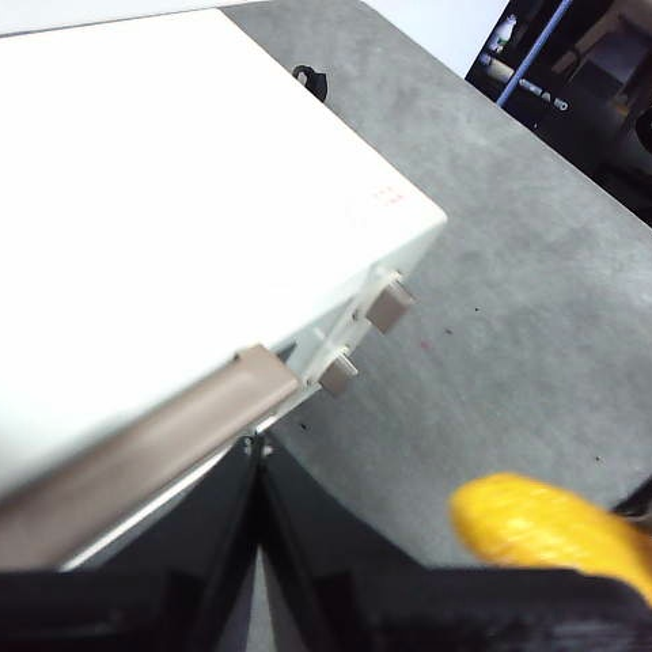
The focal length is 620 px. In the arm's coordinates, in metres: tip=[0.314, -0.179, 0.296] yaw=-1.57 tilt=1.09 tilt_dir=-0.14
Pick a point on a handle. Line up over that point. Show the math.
Handle: at (125, 462)
Going straight down, the gripper lands at: (192, 601)
Offset right in the image ≈ -0.025 m
Offset up in the image ≈ 0.046 m
Image right, in the arm's axes = (cos(yaw), sin(yaw)) = (cos(-1.57), sin(-1.57)) = (0.001, -1.000)
Image up, in the arm's axes = (-sin(yaw), cos(yaw)) = (1.000, 0.001)
Move = offset right × image right + offset up × image up = -0.025 × (0.001, -1.000) + 0.046 × (1.000, 0.001) = (0.046, 0.025) m
Goal = tip + move = (0.314, -0.179) + (0.046, 0.025) = (0.360, -0.154) m
Length of the move = √(0.046² + 0.025²) = 0.052 m
Lined up to begin with (within 0.02 m)? 0.052 ≥ 0.02, so no
